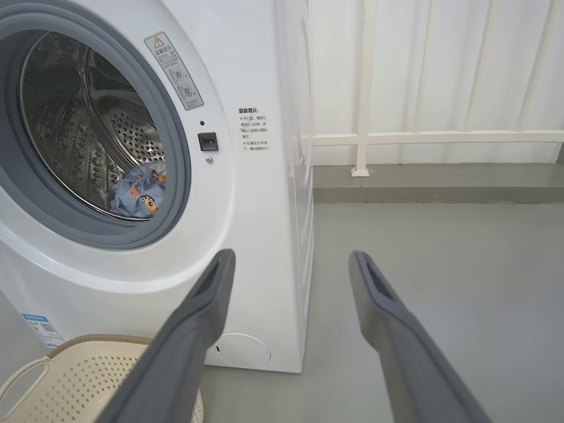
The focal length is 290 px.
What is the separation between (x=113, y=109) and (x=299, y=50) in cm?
49.3

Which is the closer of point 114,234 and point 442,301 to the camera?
point 114,234

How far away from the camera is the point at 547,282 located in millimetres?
668

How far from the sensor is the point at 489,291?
661 millimetres

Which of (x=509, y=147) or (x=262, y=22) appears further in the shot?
(x=509, y=147)

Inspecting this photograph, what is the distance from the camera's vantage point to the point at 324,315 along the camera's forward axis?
64.3 cm

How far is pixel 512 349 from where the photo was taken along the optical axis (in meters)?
0.53

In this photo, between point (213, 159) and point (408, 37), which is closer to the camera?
point (213, 159)

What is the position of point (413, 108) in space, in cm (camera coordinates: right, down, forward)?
(46.0, -35.8, 99.8)

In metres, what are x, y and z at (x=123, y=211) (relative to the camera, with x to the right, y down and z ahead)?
(-0.277, 0.001, 0.498)

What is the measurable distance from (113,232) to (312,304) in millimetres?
444

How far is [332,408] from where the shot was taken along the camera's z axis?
478 mm

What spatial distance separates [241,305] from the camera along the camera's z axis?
438mm

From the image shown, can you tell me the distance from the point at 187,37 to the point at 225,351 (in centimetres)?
47.3

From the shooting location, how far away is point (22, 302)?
1.723 feet

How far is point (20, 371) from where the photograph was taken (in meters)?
0.42

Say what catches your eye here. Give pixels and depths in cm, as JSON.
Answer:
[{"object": "white washing machine", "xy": [260, 193], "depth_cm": 34.0}, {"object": "cream basket", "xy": [77, 375], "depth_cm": 49.2}, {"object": "white railing", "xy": [465, 138], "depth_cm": 99.6}, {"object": "blue cartoon-print clothes", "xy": [139, 196], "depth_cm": 48.6}]

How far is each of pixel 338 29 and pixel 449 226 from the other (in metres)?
0.71
